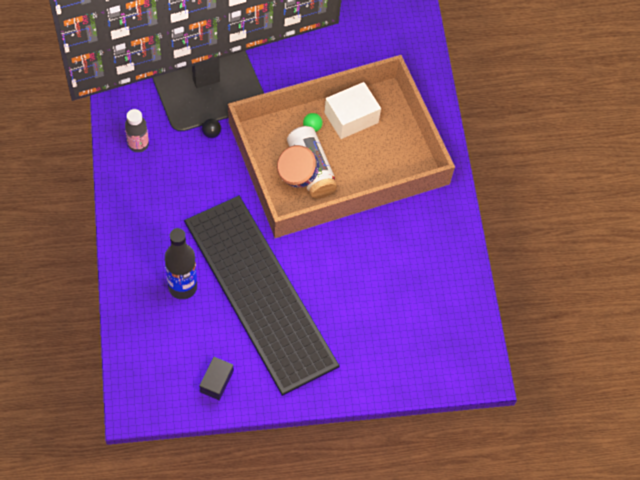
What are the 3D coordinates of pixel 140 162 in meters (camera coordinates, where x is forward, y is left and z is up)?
(2.714, 0.384, 0.166)

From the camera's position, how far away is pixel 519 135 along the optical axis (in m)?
3.52

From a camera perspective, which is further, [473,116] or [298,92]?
[473,116]

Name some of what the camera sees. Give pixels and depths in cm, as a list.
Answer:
- bottle [136, 131]: 265.1 cm
- can [298, 166]: 262.5 cm

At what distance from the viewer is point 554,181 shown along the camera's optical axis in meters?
3.46

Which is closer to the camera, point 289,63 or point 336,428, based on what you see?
point 289,63

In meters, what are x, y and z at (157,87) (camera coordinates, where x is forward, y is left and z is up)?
(2.789, 0.357, 0.335)

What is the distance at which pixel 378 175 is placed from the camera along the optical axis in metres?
2.73

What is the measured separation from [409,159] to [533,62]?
103.3 centimetres

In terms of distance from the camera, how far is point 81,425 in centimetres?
308.0

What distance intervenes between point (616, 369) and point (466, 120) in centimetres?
80.9

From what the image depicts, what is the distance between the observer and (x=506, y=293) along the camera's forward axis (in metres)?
3.30

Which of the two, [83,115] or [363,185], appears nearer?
[363,185]

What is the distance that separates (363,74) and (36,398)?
113.6cm

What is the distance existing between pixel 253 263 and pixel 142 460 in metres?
0.72

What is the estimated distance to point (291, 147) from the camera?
263.9cm

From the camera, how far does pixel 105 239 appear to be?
2627 millimetres

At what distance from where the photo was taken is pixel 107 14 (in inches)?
95.88
